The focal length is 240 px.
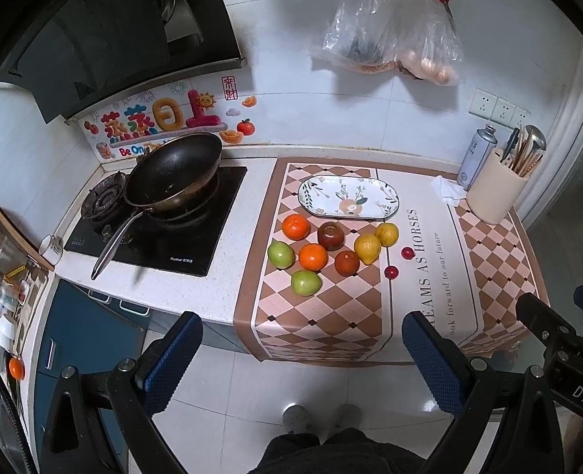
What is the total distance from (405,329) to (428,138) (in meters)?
0.758

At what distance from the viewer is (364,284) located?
0.506 m

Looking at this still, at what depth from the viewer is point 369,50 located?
15.44 inches

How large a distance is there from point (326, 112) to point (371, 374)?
1150 mm

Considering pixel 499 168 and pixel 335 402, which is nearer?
pixel 499 168

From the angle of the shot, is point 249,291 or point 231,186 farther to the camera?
point 231,186

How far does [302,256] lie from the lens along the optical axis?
0.518m

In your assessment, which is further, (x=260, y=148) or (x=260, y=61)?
(x=260, y=148)

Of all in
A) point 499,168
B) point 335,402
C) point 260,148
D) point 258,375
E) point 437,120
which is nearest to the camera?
point 499,168

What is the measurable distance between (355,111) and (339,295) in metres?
0.521

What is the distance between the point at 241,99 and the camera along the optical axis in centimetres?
64.0

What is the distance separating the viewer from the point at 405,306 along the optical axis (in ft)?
1.527

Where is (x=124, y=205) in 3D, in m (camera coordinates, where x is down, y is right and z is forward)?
(-0.113, -0.597, 0.710)

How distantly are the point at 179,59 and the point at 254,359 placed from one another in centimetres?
126.9

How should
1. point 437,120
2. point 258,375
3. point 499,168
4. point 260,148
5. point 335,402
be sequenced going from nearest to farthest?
point 499,168
point 437,120
point 260,148
point 335,402
point 258,375

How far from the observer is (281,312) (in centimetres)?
48.3

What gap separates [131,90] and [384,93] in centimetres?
75.5

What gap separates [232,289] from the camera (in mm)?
521

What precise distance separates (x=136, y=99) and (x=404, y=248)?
3.191ft

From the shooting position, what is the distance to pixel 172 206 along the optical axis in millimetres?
537

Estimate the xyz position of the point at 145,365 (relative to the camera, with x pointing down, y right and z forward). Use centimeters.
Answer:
(4.6, -5.3, 6.7)

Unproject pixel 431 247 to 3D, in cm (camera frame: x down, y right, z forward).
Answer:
(2.6, 35.6, 54.6)

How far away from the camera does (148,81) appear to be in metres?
0.495
